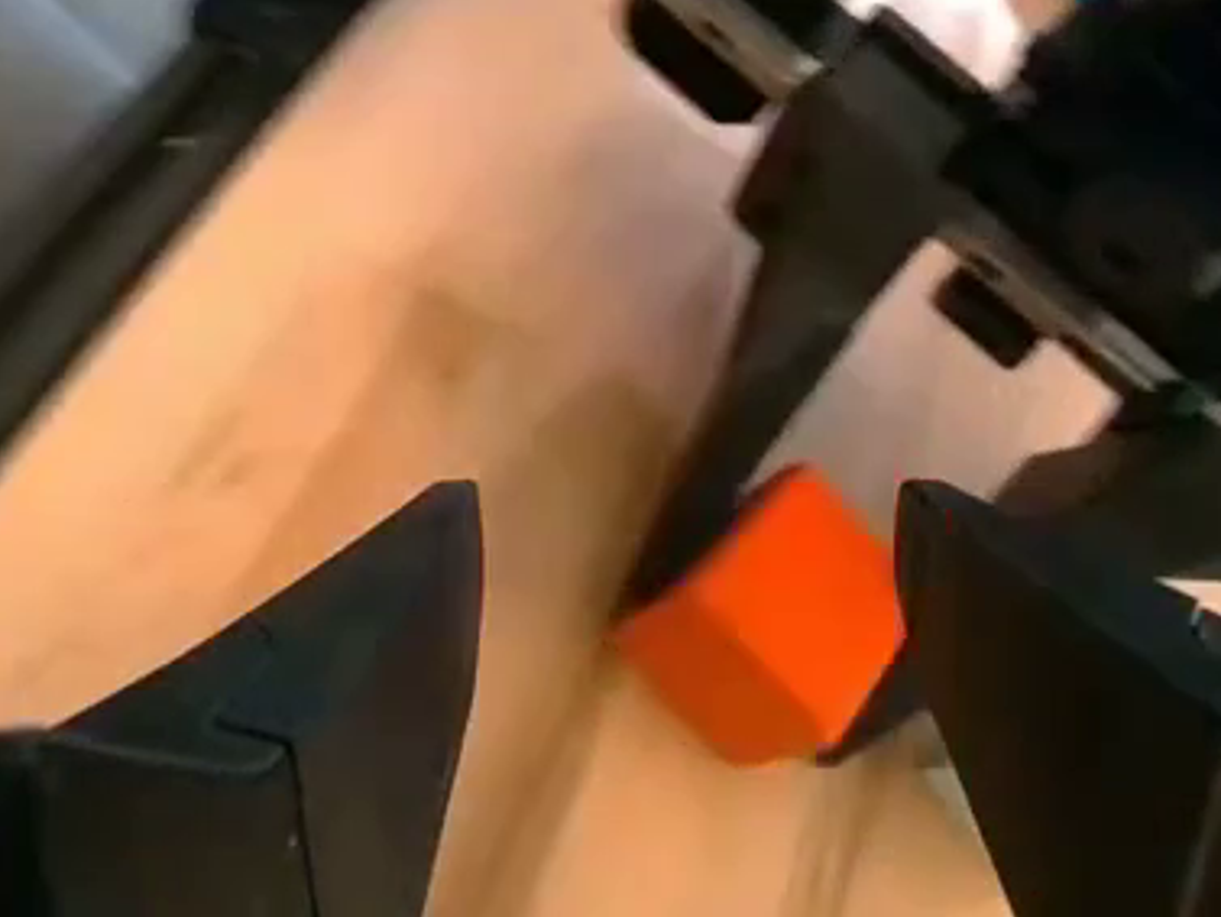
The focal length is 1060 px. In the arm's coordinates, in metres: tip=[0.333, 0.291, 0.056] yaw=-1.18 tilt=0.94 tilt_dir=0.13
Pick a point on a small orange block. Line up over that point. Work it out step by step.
Small orange block: at (759, 646)
Going straight down, the gripper lands at: (536, 663)
Error right in the picture: about 0.026 m
Error up in the picture: about -0.001 m
Picture right, in the arm's axes = (cos(yaw), sin(yaw)) = (cos(-1.18), sin(-1.18)) = (0.381, -0.925)
Picture up, in the arm's axes = (-sin(yaw), cos(yaw)) = (0.925, 0.381)
Move = error right * picture right + error up * picture up = 0.026 * (0.381, -0.925) + (-0.001) * (0.925, 0.381) = (0.009, -0.024) m
Goal = tip + move = (0.333, 0.291) + (0.009, -0.024) = (0.342, 0.267) m
Distance to move = sqrt(0.009^2 + (-0.024)^2) = 0.026 m
Lined up before the move (within 0.02 m)? 0.026 >= 0.02, so no
